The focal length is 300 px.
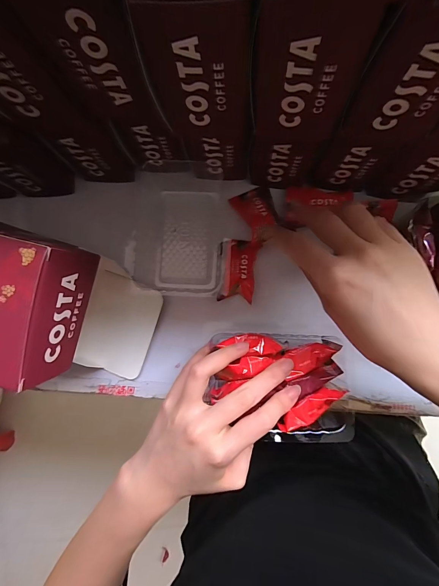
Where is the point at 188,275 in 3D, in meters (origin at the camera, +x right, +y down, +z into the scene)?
(-0.029, -0.016, 0.283)

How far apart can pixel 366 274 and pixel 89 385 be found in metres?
0.261

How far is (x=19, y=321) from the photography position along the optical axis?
181 mm

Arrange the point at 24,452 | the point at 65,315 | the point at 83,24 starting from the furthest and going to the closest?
the point at 24,452, the point at 65,315, the point at 83,24

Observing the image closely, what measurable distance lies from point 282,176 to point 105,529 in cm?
33.8

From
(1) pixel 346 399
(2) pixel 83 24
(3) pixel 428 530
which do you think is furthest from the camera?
(3) pixel 428 530

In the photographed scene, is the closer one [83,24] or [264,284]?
[83,24]

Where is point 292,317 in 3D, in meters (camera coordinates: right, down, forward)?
(0.073, 0.025, 0.299)

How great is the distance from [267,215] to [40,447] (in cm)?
123.6

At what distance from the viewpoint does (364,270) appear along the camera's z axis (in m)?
0.182

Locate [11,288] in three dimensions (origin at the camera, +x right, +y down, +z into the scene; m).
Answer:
(-0.126, -0.003, 0.182)

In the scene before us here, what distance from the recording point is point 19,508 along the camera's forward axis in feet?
3.626

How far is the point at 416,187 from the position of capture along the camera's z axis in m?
0.263

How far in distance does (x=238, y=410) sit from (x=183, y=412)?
0.043 metres

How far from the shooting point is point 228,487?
0.234 metres

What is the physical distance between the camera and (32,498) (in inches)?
44.21

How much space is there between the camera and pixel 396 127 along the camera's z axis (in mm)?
186

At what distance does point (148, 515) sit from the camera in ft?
0.790

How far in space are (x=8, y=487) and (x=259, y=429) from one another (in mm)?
1307

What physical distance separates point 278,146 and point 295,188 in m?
0.078

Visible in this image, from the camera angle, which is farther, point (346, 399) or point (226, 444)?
point (346, 399)

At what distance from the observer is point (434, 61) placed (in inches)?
5.48
